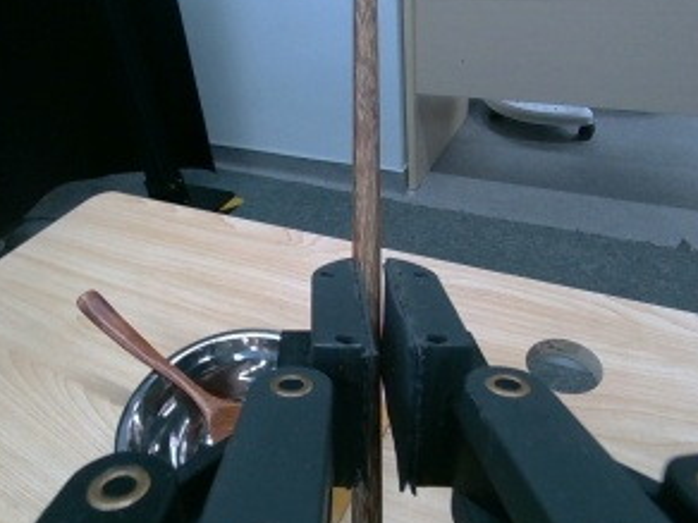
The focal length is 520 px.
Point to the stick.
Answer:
(366, 127)

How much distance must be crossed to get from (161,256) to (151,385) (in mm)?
217

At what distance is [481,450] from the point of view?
0.065m

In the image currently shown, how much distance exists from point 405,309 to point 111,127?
1698 millimetres

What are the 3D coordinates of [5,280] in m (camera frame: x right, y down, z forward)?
(-0.344, 0.019, 0.503)

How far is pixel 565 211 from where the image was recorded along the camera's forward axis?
1.520 metres

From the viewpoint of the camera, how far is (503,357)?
378 millimetres

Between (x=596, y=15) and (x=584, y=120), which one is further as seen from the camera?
(x=584, y=120)

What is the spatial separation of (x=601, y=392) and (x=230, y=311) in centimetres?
28.6

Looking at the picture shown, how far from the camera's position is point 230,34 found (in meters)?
1.619

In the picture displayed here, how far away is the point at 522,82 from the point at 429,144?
0.400m

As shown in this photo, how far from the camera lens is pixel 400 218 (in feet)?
5.124

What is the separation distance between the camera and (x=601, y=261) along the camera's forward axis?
133.4 centimetres

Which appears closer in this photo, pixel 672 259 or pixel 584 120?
pixel 672 259

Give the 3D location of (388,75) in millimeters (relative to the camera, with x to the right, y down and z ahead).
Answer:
(109, -522, 1466)

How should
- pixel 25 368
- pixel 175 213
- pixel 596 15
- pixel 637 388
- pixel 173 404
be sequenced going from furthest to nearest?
pixel 596 15 > pixel 175 213 > pixel 25 368 > pixel 637 388 > pixel 173 404

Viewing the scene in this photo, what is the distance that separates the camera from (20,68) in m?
1.297

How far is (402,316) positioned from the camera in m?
0.084
